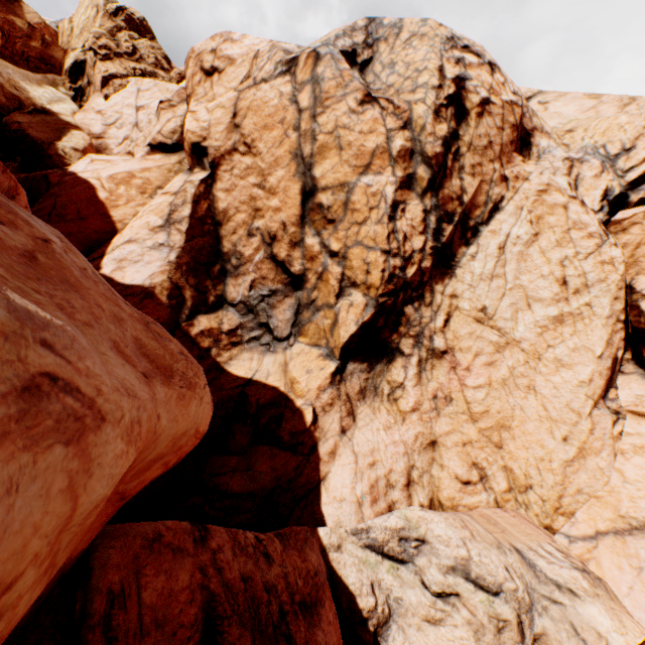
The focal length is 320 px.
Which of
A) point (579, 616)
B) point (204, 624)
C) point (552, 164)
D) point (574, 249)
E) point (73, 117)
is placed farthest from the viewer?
point (73, 117)

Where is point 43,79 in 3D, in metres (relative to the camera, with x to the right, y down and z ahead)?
(-30.43, -26.58, 35.22)

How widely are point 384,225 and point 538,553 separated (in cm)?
1378

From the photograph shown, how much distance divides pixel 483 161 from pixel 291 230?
34.5 feet

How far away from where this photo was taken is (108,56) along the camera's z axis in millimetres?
35312

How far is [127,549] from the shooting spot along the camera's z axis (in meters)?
7.65

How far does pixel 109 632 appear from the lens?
6.13 m

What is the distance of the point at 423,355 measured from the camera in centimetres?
1605

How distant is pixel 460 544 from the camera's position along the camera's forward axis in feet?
35.3

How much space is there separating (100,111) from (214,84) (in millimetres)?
24304

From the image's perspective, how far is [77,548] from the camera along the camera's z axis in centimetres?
587

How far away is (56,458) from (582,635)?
14.0 meters

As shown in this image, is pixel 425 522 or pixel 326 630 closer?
pixel 326 630

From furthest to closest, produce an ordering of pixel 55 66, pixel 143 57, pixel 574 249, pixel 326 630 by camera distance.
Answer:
1. pixel 55 66
2. pixel 143 57
3. pixel 574 249
4. pixel 326 630

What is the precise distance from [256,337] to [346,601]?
12149 millimetres

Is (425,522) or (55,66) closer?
(425,522)

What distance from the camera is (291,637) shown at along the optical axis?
24.3ft

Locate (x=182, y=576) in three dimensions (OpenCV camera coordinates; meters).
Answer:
(-3.20, 5.83, 7.39)

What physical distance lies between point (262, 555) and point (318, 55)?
20.0 metres

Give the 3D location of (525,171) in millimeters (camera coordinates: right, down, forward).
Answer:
(11157, -8278, 17719)

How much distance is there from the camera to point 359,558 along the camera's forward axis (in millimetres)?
11047

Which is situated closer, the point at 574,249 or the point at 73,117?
the point at 574,249

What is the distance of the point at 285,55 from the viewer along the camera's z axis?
54.8 ft
